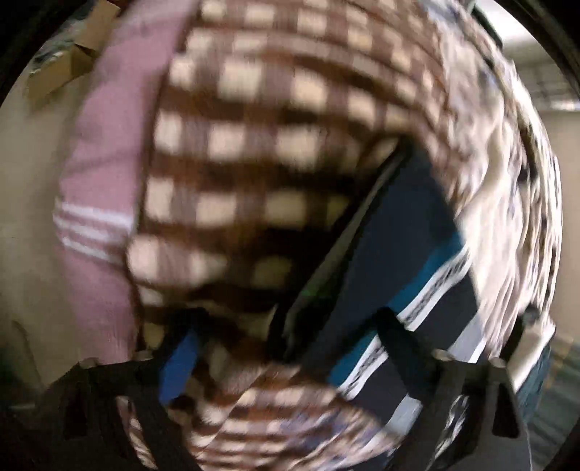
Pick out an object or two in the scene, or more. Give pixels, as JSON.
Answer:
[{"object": "cardboard box", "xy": [65, 65]}, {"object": "sweater", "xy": [409, 261]}, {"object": "pink cloth", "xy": [105, 163]}, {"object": "brown-and-cream checked blanket", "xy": [261, 126]}]

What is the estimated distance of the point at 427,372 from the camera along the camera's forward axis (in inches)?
2.27
